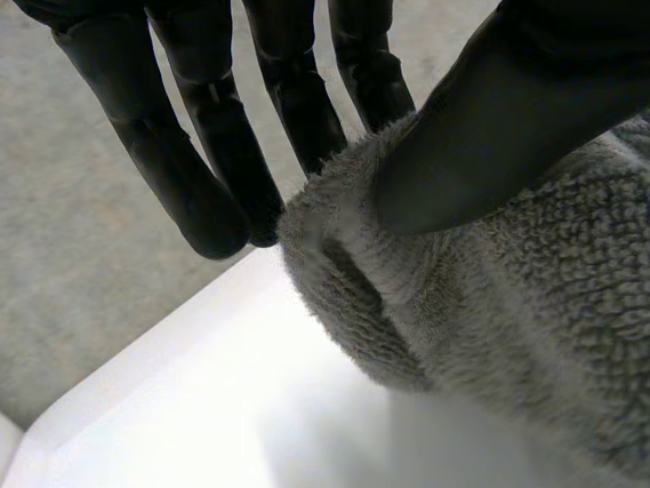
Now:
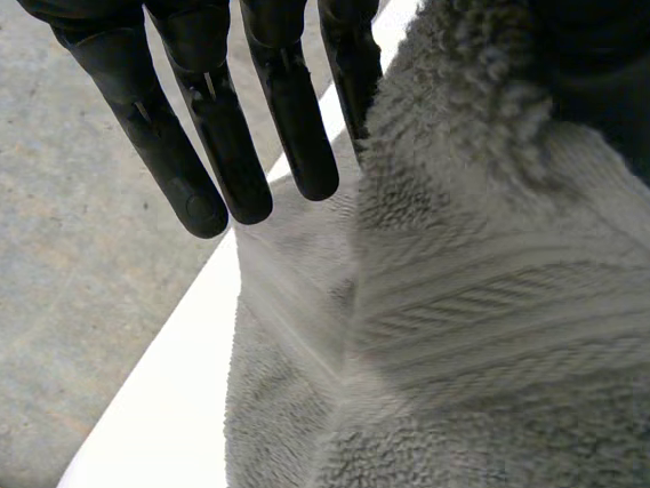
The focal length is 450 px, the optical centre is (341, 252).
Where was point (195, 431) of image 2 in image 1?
[211, 402]
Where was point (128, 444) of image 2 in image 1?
[131, 399]
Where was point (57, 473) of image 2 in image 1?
[39, 408]
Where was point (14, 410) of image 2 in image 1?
[26, 340]
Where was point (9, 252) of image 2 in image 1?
[77, 204]
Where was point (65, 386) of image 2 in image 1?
[76, 333]
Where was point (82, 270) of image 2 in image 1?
[129, 238]
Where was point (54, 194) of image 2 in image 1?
[131, 169]
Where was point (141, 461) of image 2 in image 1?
[146, 415]
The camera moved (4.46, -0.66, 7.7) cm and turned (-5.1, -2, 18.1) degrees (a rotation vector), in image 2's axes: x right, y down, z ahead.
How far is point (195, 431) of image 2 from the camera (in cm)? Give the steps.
Same point in image 1: (211, 402)
Lens distortion: small
With the camera's turn undone = (211, 402) rotated by (5.1, 2, -18.1) degrees = (276, 387)
Parallax in x = 276 - 195 = 81 px
Pixels from centre = 276 - 341 = -65 px
Depth = (focal length * move right - pixels from centre * move ahead) / parallax = (450 * 4.46 - (-65) * 7.7) / 81 = (2007 - (-500.5)) / 81 = 2507.5 / 81 = 31.0 cm
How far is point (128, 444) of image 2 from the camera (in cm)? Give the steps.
Same point in image 1: (131, 399)
Lens distortion: small
With the camera's turn undone = (131, 399) rotated by (5.1, 2, -18.1) degrees = (203, 407)
Parallax in x = 203 - 128 = 75 px
Pixels from centre = 203 - 341 = -138 px
Depth = (focal length * move right - pixels from centre * move ahead) / parallax = (450 * 4.46 - (-138) * 7.7) / 75 = (2007 - (-1062.6)) / 75 = 3069.6 / 75 = 40.9 cm
